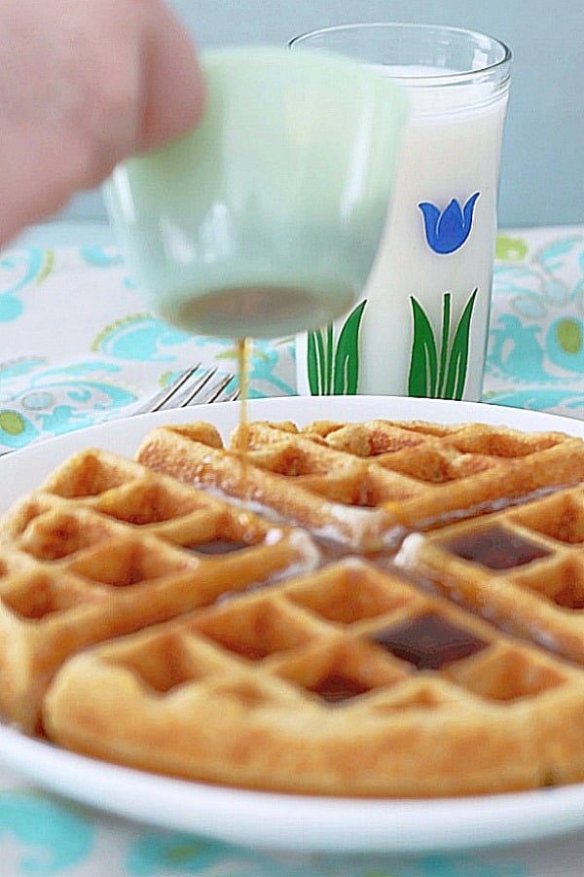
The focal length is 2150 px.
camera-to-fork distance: 0.733 m
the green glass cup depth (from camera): 0.507 m
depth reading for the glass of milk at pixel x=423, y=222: 0.695 m
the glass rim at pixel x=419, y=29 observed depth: 0.713 m
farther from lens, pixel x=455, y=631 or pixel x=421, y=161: Pixel x=421, y=161
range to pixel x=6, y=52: 0.486 m
